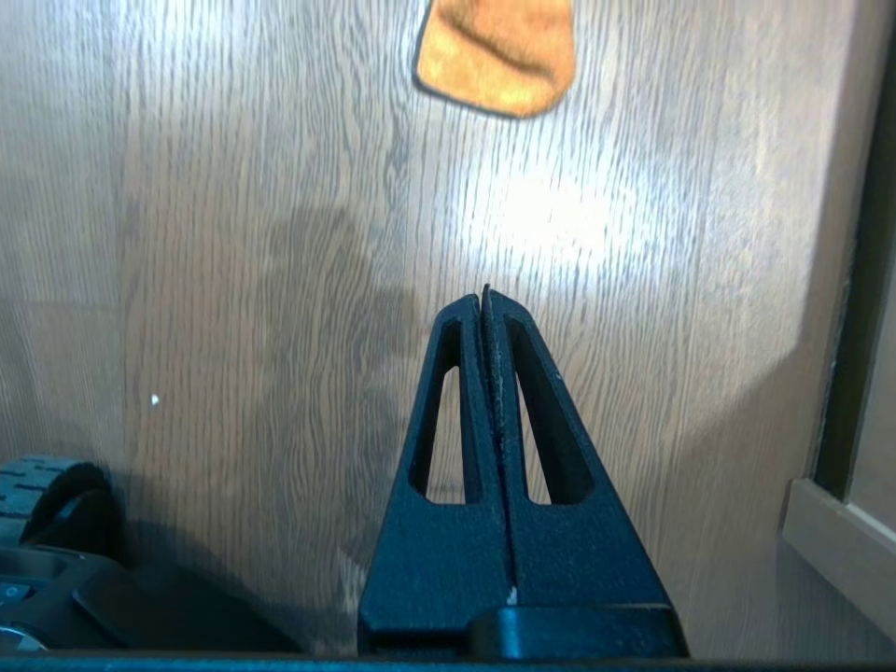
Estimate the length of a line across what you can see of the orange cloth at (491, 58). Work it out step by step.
Actual span ≈ 12.5 cm
Edge pixels: (418, 58), (574, 58)
Apparent span = 574 - 418 = 156 px
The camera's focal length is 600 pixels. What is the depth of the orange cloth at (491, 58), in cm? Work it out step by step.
Depth = focal length * actual span / apparent span = 600 * 12.5 / 156 = 48.1 cm
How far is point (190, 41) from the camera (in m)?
0.495
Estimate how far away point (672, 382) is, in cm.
53.4
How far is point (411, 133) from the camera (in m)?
0.504
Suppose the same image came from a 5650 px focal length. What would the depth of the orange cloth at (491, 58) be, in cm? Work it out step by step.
Depth = focal length * actual span / apparent span = 5650 * 12.5 / 156 = 452.7 cm
